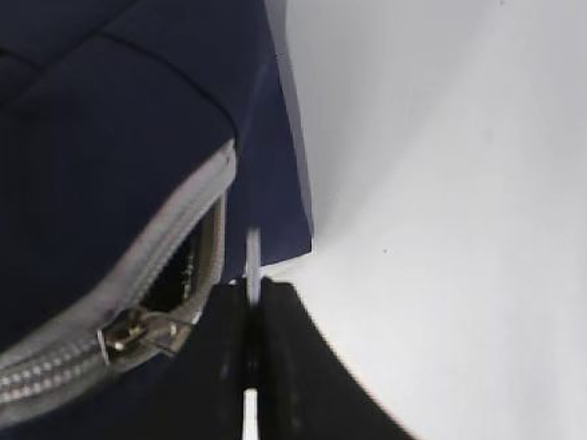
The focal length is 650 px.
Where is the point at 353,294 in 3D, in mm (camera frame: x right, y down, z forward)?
(26, 32, 285)

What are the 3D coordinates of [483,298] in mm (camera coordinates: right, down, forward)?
(74, 31, 264)

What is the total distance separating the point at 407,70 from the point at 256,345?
0.170 metres

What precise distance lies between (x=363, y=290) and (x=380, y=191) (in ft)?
0.147

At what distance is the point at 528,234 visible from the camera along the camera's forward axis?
250 mm

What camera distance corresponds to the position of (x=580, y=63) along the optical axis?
8.94 inches

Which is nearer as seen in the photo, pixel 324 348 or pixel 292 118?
pixel 324 348

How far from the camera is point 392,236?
0.271 m

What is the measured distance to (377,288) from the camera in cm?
28.0

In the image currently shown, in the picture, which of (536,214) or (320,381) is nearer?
(320,381)

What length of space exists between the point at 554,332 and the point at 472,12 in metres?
0.122

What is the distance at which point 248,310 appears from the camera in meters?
0.105

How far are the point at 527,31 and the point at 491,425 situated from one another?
0.510ft

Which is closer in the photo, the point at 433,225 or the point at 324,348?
the point at 324,348

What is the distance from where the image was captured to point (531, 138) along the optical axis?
24.0 centimetres

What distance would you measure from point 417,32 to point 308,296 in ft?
0.399

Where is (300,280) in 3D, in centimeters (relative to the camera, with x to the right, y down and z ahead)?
(0.3, 2.7, 29.4)

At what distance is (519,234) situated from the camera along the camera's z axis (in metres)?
0.251

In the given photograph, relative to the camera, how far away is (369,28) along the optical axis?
0.823ft

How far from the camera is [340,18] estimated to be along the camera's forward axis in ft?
0.834

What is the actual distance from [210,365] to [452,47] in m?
0.187
